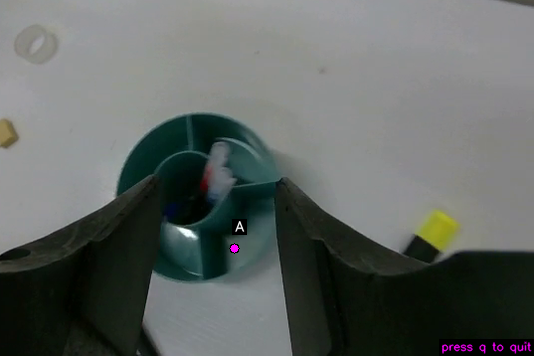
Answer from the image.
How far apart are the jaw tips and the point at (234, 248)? 254 mm
